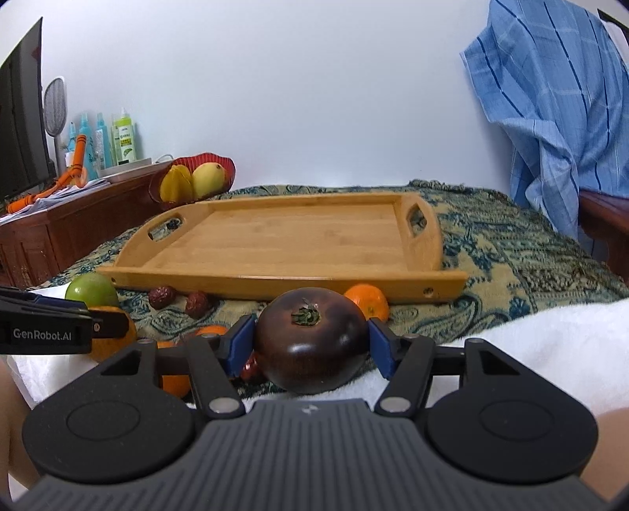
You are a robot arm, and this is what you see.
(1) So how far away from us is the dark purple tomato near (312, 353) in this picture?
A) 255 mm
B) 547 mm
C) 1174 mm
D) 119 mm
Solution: D
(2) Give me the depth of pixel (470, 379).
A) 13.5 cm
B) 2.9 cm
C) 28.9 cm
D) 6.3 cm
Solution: D
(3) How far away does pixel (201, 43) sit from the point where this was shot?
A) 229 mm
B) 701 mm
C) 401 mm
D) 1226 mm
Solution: B
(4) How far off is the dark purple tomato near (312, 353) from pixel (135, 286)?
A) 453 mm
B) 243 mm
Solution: B
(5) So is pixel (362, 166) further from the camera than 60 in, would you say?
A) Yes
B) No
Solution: B
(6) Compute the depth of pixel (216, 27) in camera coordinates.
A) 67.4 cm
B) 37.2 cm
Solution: A
